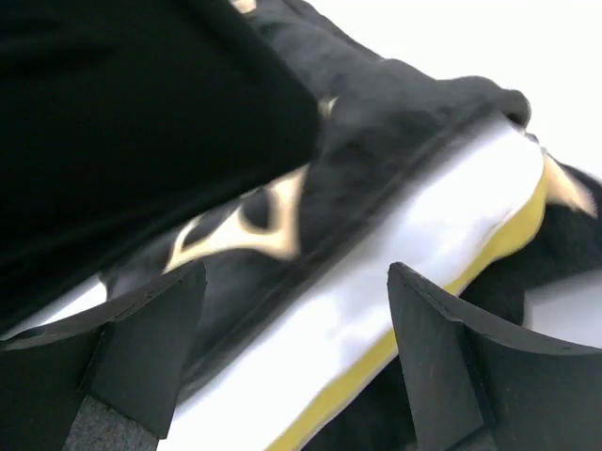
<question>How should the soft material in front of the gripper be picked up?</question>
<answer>Pinch a fold or edge gently and lift slowly so it doesn't snag or slip.</answer>
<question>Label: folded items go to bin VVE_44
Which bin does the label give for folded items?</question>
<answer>VVE_44</answer>
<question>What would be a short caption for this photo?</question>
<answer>Gripper over dark patterned fabric</answer>
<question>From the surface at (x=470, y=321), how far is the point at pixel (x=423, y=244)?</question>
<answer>About 12.9 centimetres</answer>
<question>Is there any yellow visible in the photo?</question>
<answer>Yes, there is a yellow strip running along a white band.</answer>
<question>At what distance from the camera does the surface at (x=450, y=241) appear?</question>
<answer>About 20.7 centimetres</answer>
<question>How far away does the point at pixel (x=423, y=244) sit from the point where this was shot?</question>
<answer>About 21.1 centimetres</answer>
